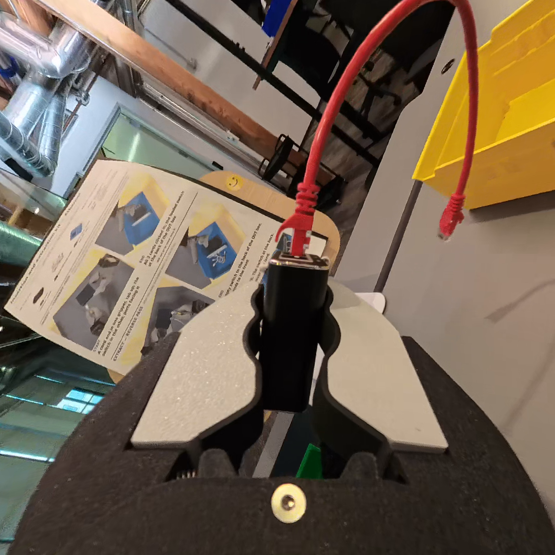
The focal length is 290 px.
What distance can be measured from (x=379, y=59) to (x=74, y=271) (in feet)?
14.14

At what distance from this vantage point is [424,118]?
64.4 cm

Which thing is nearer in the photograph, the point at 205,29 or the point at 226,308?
the point at 226,308

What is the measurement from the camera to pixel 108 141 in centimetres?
403.3

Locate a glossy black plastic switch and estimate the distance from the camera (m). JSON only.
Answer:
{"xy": [293, 334], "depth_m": 0.103}

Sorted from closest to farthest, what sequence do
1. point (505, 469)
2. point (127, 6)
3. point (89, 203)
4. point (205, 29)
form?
point (505, 469)
point (89, 203)
point (205, 29)
point (127, 6)

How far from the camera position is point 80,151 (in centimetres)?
357.9

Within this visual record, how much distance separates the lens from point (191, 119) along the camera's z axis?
4.49m

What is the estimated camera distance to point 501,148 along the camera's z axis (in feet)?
0.94

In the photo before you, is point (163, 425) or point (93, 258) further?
point (93, 258)

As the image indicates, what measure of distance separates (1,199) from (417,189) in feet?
14.07

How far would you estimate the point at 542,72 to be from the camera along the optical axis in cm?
38.7

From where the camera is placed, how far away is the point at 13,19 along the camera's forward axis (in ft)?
8.75

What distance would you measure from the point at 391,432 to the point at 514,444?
0.903ft

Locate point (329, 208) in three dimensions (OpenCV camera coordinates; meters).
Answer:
(0.516, -0.663, 2.857)

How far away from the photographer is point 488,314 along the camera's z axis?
308 millimetres

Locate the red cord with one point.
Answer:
(355, 70)

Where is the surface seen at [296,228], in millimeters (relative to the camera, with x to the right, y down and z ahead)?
(8, -19, 120)

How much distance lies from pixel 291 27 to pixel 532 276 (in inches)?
97.58
